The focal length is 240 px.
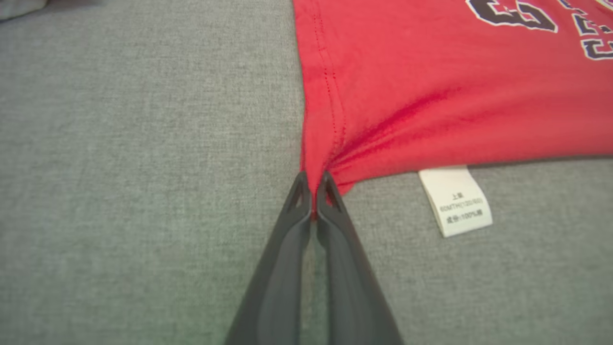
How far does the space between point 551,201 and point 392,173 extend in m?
0.080

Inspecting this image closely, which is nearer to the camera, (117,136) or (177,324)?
(177,324)

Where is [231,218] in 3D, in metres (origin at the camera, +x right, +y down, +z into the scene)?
(-0.028, 0.020, 0.090)

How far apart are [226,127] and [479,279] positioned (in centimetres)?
12.3

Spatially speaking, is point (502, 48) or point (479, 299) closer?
point (479, 299)

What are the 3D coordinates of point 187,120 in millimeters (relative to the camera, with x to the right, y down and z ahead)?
(-53, -20, 105)

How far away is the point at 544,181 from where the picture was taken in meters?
0.110

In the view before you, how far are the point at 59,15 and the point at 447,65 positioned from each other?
23.2 cm

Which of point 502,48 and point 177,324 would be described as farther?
point 502,48

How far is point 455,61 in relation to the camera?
0.132m

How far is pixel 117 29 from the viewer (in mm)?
128

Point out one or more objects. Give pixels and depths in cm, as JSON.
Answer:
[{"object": "grey cushion", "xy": [120, 168], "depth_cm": 9.3}, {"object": "stitched hem", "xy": [330, 86], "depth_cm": 11.8}, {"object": "white tag", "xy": [457, 201], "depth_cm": 10.1}]

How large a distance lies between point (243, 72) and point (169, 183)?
0.066m

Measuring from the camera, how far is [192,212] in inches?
3.51

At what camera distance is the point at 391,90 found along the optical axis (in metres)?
0.119

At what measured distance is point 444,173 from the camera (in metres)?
0.107

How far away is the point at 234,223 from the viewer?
89 millimetres

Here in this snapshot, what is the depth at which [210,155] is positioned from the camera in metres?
0.099
